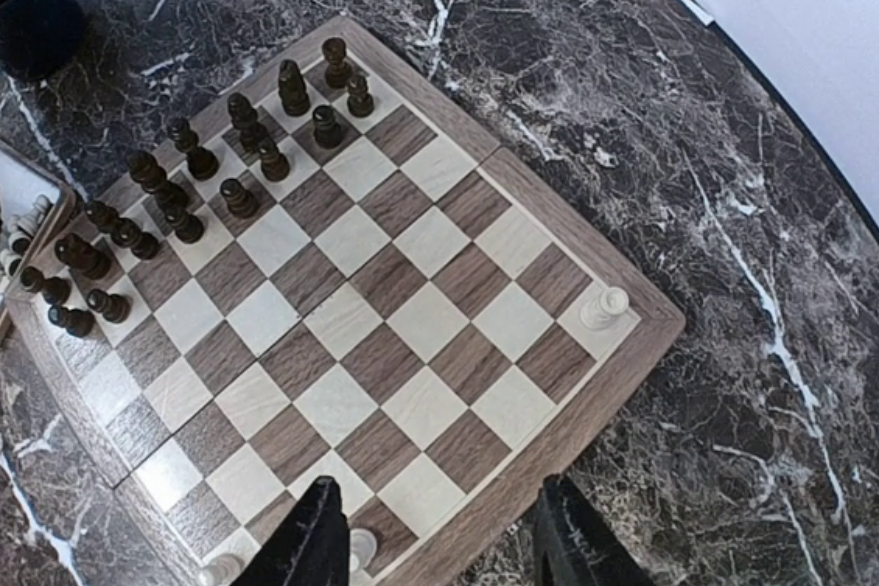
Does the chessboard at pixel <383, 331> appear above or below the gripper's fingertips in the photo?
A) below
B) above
B) above
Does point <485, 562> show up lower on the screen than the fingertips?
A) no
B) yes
B) yes
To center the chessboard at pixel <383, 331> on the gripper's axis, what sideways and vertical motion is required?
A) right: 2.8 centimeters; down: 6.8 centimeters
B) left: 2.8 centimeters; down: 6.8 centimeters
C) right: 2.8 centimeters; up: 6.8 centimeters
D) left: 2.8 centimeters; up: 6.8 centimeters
B) left: 2.8 centimeters; down: 6.8 centimeters
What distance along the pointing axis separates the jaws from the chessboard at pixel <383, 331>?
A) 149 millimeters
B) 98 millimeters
A) 149 millimeters
